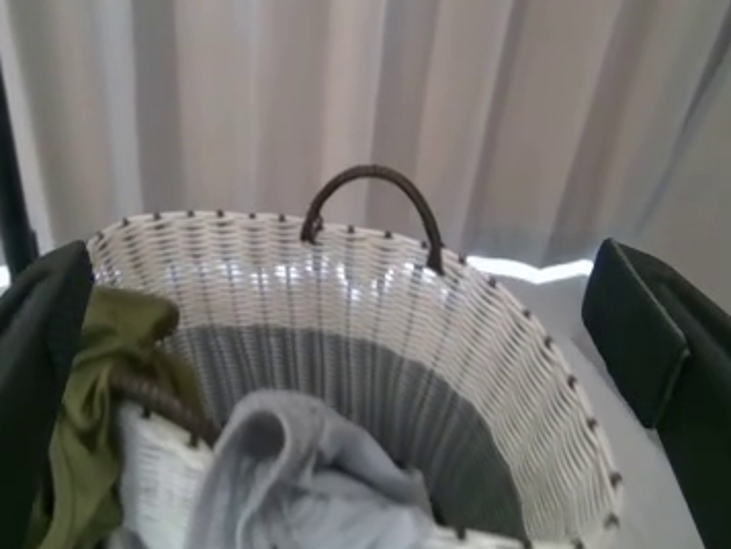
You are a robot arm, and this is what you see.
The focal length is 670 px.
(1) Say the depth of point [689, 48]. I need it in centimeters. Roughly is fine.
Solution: 124 centimeters
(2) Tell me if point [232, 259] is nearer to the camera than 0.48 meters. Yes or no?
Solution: No
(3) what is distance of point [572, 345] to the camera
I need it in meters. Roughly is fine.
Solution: 1.29 meters
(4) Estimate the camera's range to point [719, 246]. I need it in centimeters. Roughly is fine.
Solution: 106 centimeters
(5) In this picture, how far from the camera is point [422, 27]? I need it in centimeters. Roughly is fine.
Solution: 113 centimeters
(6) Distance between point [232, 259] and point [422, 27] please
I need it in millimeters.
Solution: 626 millimeters
